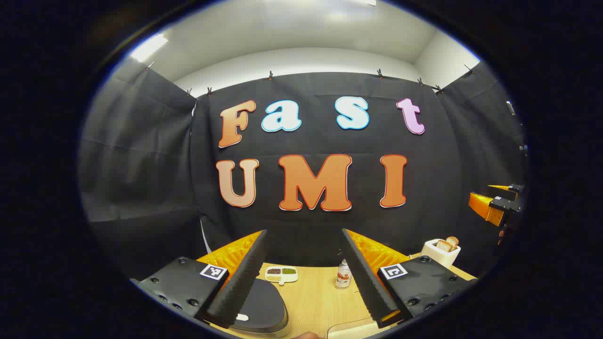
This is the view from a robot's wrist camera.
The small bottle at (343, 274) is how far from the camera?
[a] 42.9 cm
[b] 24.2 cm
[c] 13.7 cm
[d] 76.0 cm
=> a
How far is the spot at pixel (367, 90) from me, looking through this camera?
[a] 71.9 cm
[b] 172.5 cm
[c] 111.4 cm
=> a
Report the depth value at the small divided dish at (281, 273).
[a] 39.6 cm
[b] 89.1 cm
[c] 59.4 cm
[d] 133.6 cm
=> c
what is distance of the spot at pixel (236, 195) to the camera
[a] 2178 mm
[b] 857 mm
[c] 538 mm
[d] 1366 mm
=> b
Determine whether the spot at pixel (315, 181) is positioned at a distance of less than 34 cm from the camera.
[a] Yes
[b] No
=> b
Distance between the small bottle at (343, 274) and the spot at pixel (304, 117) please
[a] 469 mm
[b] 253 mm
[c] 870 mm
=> c
